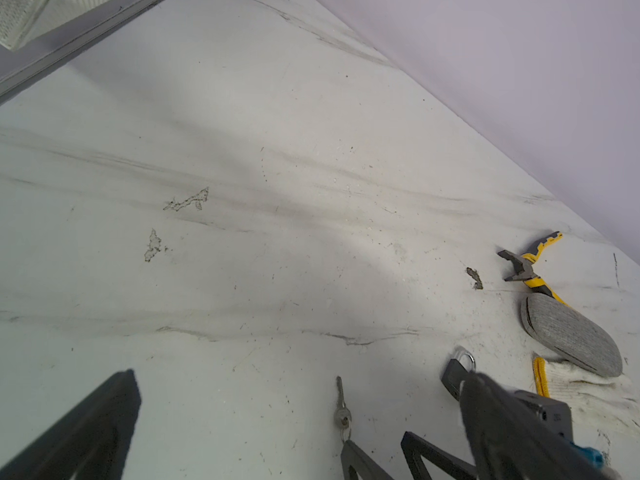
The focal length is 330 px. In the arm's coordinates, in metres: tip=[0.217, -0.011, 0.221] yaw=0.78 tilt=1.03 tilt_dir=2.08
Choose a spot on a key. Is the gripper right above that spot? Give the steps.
Key: pixel (341, 407)
Spot straight below the gripper: (193, 400)
Error right in the picture ≈ 0.133 m
Error up in the picture ≈ -0.006 m
Picture right, in the arm's axes = (cos(yaw), sin(yaw)) = (cos(0.78), sin(0.78)) = (0.711, 0.703)
Picture up, in the arm's axes = (-sin(yaw), cos(yaw)) = (-0.703, 0.711)
Move = error right × picture right + error up × picture up = 0.133 × (0.711, 0.703) + (-0.006) × (-0.703, 0.711) = (0.099, 0.089) m
Goal = tip + move = (0.217, -0.011) + (0.099, 0.089) = (0.316, 0.078) m
Distance to move = √(0.099² + 0.089²) = 0.133 m
Lined up (within 0.02 m)? 0.133 ≥ 0.02, so no
